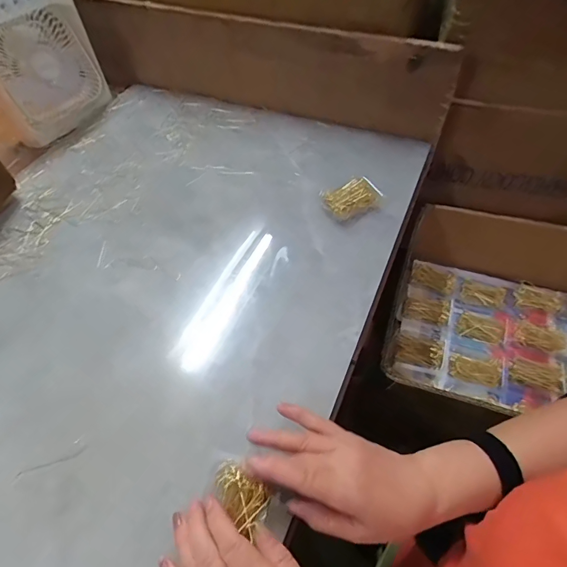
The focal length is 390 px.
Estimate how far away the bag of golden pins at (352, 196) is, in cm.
55.4
